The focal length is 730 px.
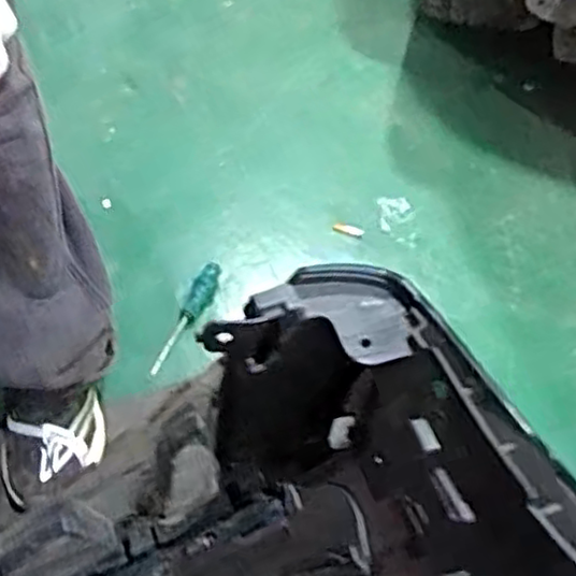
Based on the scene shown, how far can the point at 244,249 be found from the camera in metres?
1.030

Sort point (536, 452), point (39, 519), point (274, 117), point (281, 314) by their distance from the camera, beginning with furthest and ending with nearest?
point (274, 117) > point (39, 519) > point (281, 314) > point (536, 452)

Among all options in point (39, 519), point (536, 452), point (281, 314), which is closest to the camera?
point (536, 452)

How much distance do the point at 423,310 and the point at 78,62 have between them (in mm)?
953

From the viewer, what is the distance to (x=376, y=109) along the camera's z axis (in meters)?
1.229

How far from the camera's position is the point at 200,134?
1.163 m

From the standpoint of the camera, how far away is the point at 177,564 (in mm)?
541

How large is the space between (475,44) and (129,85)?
59.7 cm

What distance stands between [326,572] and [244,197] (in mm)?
690

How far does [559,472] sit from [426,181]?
77.0cm

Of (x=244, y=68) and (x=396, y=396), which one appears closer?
(x=396, y=396)

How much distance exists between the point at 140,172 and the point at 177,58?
0.967 ft

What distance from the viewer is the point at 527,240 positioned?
3.584ft

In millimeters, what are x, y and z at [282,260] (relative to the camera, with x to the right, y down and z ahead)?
(-11, -37, 1029)

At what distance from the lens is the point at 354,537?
0.489 metres

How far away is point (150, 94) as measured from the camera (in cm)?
119.7

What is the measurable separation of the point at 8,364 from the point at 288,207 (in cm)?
50.7

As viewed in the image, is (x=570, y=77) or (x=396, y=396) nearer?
(x=396, y=396)

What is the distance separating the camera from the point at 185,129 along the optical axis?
3.819ft

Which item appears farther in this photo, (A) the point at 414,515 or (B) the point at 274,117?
(B) the point at 274,117

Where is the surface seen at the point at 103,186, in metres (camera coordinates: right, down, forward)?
(-0.271, -0.149, 1.056)

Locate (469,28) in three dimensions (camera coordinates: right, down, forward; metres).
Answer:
(0.305, -0.447, 1.345)

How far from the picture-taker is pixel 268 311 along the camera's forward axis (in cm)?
47.2
